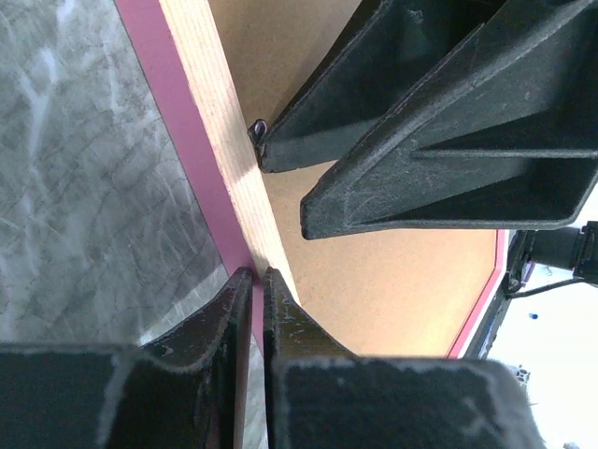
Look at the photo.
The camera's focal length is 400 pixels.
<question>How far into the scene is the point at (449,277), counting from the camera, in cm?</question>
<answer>35.5 centimetres</answer>
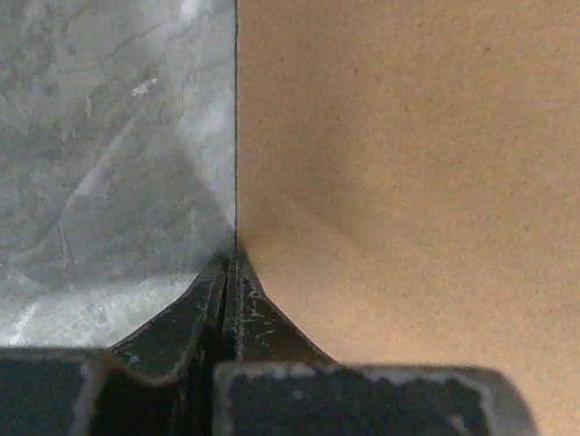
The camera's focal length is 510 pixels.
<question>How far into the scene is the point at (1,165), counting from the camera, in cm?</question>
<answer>8.7 centimetres</answer>
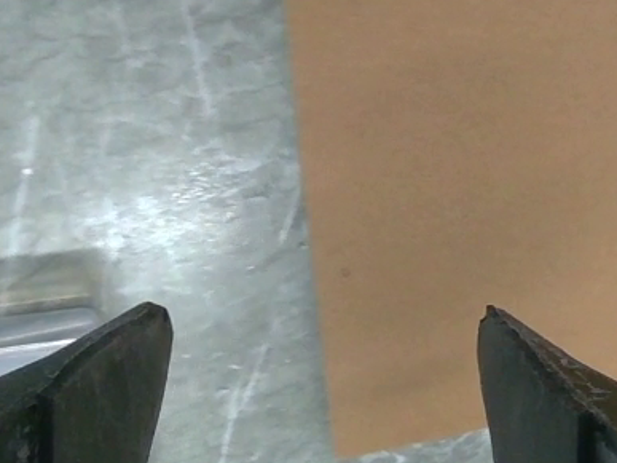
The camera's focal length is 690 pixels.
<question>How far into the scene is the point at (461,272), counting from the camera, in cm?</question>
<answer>29.9 centimetres</answer>
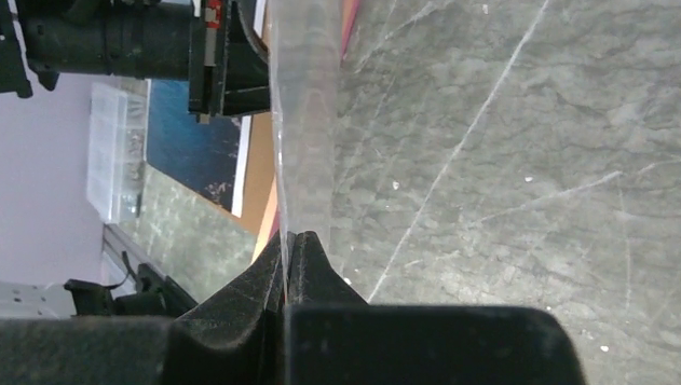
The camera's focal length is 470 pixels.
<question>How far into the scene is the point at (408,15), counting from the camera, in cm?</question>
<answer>33.1 centimetres</answer>
